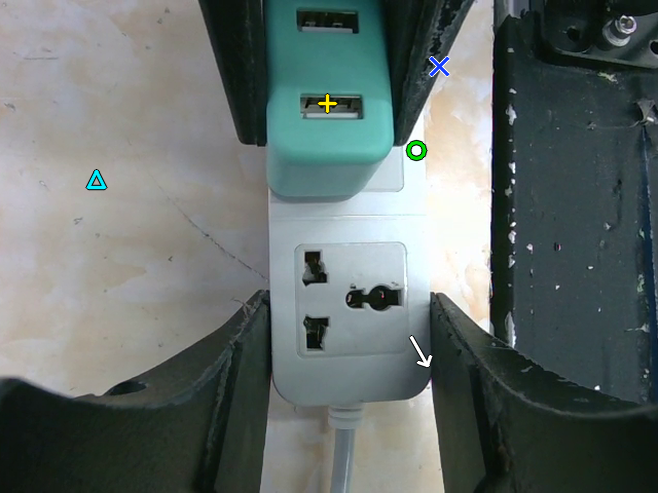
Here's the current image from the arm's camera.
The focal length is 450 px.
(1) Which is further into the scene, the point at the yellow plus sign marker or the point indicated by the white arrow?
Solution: the point indicated by the white arrow
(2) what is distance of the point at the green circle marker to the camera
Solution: 13.6 centimeters
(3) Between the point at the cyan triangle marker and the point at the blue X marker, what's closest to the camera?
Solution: the point at the blue X marker
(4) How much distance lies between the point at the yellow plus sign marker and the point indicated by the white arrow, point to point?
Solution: 8.3 centimeters
